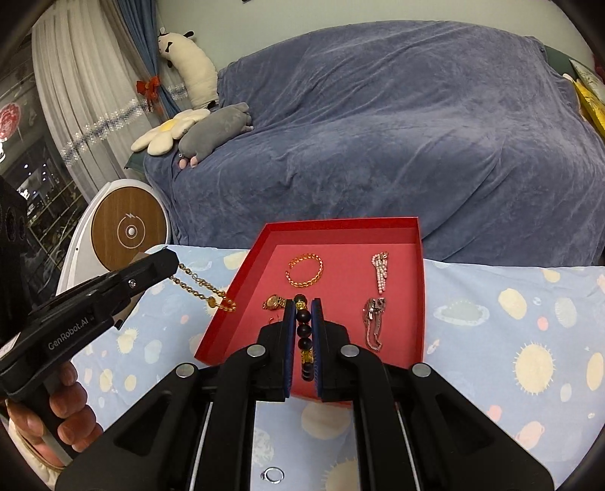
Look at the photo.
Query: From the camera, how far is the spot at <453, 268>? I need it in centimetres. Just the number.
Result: 26.3
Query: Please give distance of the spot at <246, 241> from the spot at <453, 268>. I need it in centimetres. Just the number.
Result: 88.3
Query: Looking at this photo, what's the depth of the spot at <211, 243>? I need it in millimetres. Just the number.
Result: 1107
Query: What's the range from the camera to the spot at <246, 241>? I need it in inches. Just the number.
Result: 40.1
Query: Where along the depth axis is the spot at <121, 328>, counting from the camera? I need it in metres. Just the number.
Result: 0.364
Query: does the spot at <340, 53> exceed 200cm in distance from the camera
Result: nope
